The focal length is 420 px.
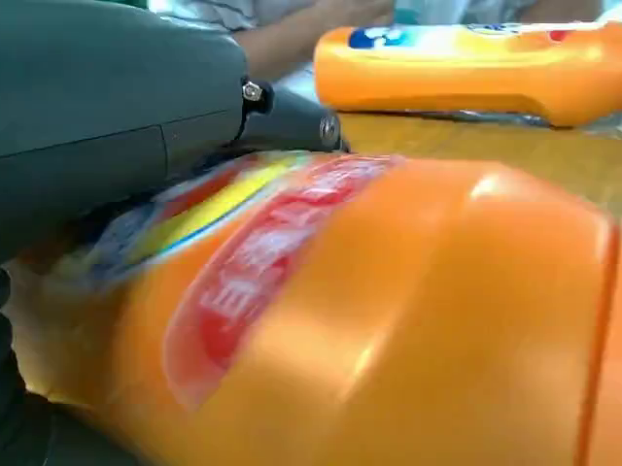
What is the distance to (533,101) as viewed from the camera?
31.2 centimetres

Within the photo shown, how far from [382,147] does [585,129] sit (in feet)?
0.48

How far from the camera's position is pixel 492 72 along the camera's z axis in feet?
1.04

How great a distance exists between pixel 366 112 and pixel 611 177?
223 mm

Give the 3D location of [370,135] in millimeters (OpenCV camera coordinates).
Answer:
(50, -82, 352)

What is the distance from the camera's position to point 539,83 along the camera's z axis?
0.30 metres

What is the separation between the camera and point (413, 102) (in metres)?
0.36

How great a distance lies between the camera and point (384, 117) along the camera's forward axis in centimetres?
38.8

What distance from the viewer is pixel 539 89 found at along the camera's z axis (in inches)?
12.03

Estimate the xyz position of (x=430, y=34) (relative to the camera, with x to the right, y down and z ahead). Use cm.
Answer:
(9.6, -16.1, 33.9)

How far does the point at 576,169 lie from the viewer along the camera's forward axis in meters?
0.26

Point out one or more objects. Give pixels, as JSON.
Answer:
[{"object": "held bottle", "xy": [383, 321]}]

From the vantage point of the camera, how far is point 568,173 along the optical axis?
0.25 metres

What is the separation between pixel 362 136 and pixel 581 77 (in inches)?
6.20

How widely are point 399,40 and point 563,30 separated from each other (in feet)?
0.39
